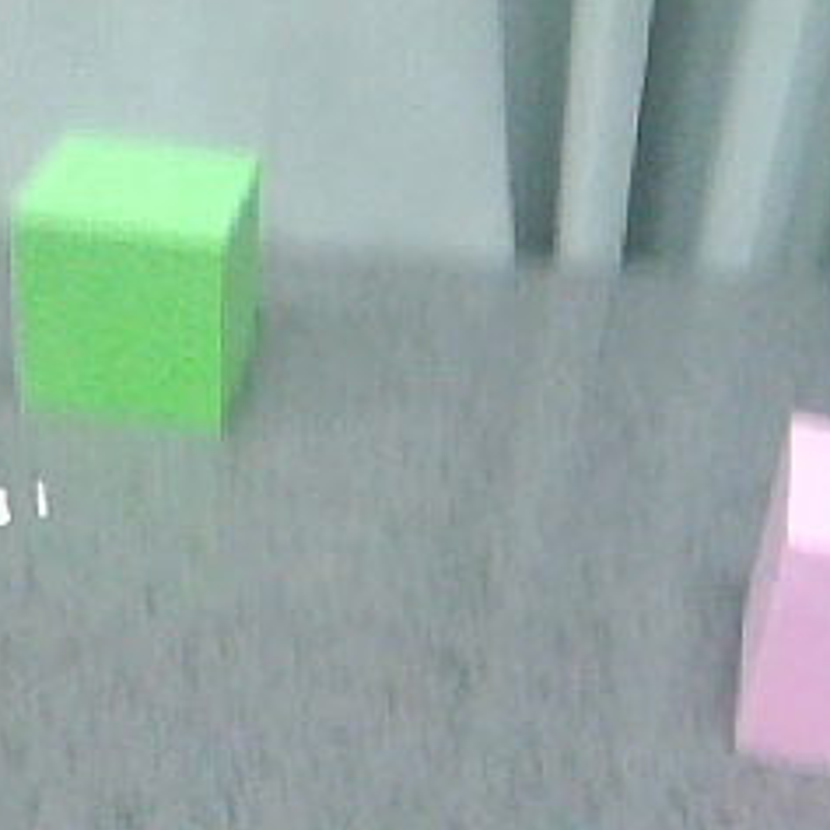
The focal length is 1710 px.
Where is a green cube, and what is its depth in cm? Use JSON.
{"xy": [127, 236], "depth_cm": 48.1}
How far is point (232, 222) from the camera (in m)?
0.49
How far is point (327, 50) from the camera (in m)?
0.60
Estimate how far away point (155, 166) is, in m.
0.52
